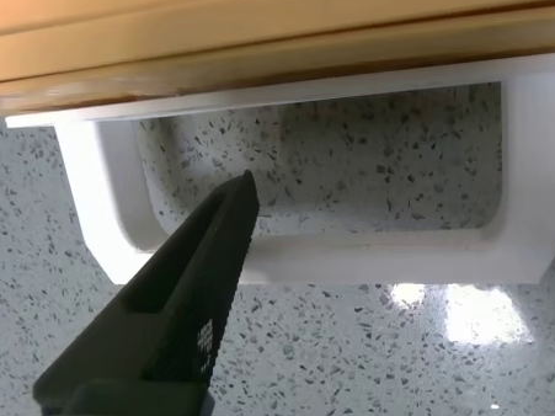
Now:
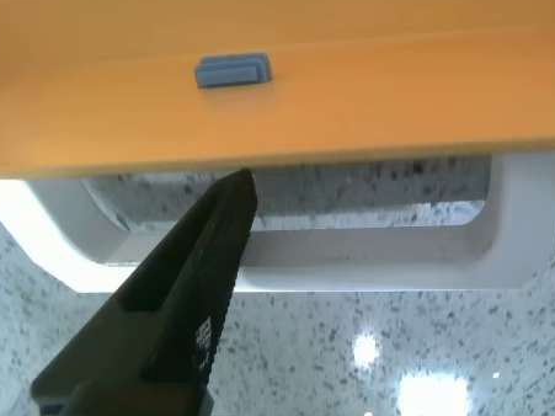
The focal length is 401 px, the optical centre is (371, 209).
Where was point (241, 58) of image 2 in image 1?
out of view
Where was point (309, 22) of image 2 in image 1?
[394, 398]
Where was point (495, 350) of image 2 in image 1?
out of view
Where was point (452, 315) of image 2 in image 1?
out of view
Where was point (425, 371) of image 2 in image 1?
out of view
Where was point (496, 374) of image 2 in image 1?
out of view
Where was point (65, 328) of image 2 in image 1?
out of view
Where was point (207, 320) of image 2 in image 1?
on the gripper
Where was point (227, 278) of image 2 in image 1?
on the gripper
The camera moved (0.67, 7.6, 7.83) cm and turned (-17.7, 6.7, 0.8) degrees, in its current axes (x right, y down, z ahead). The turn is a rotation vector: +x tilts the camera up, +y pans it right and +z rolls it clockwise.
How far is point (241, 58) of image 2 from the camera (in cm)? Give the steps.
In image 1: out of view, so can't triangulate
Depth ≈ 9.4 cm
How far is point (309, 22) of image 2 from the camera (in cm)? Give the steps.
In image 1: (394, 398)
Lens distortion: small
With the camera's turn undone = (394, 398) rotated by (17.7, -6.7, -0.8) degrees = (348, 262)
Disparity in y = 262 − 22 = 240 px
Pixels from centre = 262 − 209 = 53 px
Depth = (focal length × move down − pixels from centre × move ahead) / disparity = (401 × 7.6 − 53 × 7.83) / 240 = (3047.6 − 414.99) / 240 = 2632.61 / 240 = 11.0 cm
